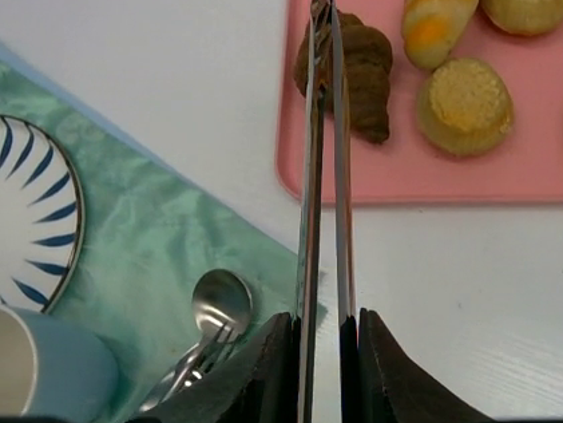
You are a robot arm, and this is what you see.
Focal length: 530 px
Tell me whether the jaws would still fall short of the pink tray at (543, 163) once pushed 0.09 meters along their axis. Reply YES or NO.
YES

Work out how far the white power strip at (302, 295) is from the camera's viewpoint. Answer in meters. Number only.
Not in frame

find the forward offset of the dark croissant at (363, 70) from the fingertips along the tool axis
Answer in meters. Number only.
0.243

